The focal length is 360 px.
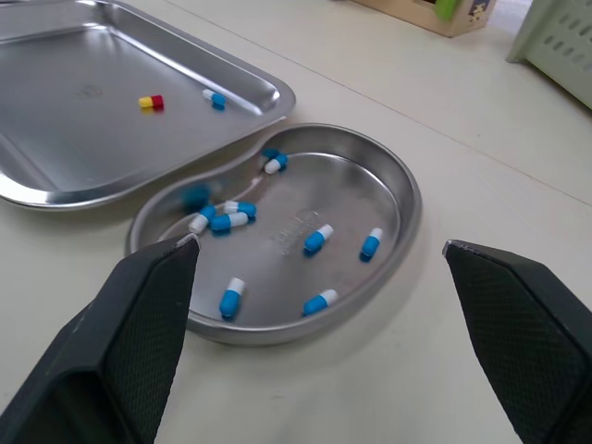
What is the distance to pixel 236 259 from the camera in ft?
0.619

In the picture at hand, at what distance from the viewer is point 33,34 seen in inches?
13.85

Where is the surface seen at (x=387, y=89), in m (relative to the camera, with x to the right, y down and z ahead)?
(0.092, -0.133, 0.355)

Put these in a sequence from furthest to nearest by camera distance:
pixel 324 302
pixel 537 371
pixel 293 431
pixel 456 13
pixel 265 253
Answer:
pixel 456 13, pixel 265 253, pixel 324 302, pixel 293 431, pixel 537 371

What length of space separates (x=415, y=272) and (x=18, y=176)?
224 mm

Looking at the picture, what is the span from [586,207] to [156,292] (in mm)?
305

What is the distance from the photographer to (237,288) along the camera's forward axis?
17.3cm

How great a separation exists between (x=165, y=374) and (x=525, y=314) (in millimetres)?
74

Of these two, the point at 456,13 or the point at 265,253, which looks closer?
the point at 265,253

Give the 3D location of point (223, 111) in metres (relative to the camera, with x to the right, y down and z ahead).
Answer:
(-0.058, -0.092, 0.295)

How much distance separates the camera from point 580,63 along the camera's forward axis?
0.367 meters

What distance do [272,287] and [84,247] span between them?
9.8 centimetres

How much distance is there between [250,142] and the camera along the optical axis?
24.5 cm

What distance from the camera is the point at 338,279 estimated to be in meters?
0.186

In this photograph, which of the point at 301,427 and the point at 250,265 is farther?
the point at 250,265

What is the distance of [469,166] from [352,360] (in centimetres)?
19.3

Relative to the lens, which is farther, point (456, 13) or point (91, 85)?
point (456, 13)

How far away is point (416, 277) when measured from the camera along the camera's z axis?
194mm

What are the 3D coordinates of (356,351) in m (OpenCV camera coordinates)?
(0.028, 0.058, 0.160)

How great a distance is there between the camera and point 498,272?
0.257 feet

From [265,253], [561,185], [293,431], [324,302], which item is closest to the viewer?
[293,431]

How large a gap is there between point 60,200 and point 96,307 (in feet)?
0.465

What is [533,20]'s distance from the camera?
0.417m
